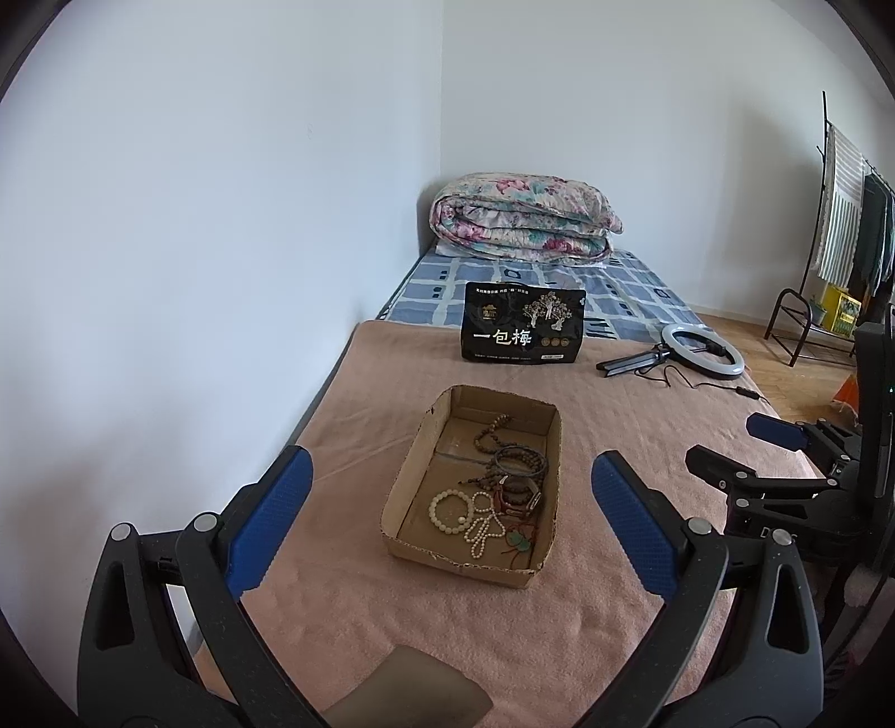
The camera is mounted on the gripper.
**Question:** Which is the more distant of the cardboard box at (411,476) and the black bag at (524,331)?
**Answer:** The black bag

**Question:** Tell me the width of the black bag at (524,331) in the real world. I need it in centimeters. Roughly is fine.
**Answer:** 15 cm

